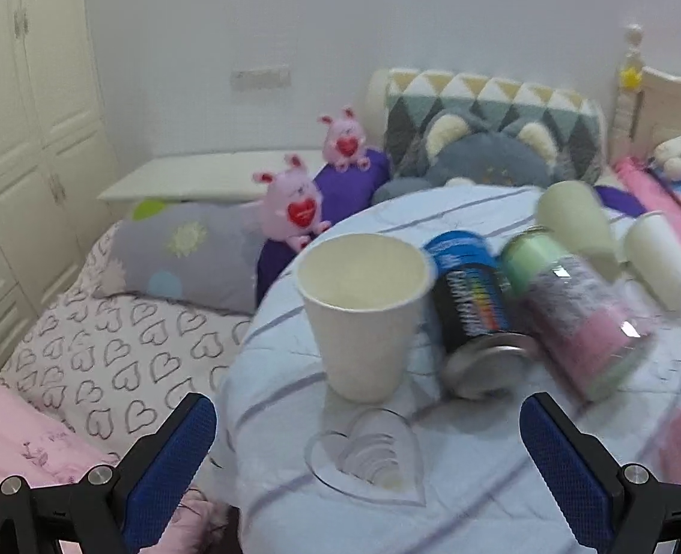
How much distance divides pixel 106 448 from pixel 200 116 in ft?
4.246

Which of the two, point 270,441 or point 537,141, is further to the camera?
point 537,141

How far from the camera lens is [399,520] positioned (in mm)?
162

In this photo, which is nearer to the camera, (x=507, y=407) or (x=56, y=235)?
(x=507, y=407)

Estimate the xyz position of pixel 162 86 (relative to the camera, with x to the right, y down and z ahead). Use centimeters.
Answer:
(-78.8, -83.1, 132.8)

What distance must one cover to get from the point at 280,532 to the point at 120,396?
30.02 inches

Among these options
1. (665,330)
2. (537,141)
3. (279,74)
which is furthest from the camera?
(279,74)

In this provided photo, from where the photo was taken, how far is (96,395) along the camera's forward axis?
731mm

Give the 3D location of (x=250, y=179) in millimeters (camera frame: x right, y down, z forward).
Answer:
(-307, -329, 1196)

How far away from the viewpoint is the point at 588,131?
2.843 ft

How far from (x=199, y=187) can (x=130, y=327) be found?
0.531 meters

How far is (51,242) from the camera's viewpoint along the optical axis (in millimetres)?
1320

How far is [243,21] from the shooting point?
109.1cm

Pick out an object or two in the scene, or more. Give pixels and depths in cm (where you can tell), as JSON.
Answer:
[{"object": "green-pink can", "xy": [578, 315], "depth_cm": 20.3}, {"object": "round quilted table", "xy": [433, 542], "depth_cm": 15.0}, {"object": "blue-black can", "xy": [472, 308], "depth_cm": 20.8}, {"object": "pale green cup", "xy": [578, 225], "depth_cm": 28.4}, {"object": "white paper cup", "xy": [362, 308]}]

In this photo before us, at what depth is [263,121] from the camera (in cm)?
134.3

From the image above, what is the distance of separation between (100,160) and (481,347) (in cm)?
198.0

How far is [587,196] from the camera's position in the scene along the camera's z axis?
30.6 centimetres

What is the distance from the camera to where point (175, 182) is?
1.245 meters
